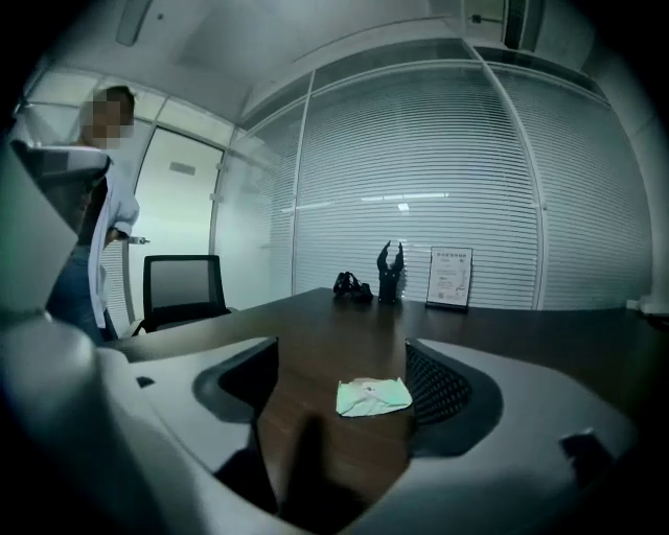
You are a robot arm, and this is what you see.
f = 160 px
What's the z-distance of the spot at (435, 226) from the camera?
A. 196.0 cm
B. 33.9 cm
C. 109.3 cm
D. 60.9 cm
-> D
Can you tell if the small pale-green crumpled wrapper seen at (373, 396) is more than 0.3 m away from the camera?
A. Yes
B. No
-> B
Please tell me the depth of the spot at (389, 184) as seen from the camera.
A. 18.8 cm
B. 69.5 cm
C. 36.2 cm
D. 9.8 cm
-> B
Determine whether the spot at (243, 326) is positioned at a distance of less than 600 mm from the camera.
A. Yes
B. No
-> A
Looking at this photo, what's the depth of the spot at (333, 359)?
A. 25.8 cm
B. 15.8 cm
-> A
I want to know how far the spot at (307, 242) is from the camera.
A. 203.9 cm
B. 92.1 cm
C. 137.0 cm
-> B
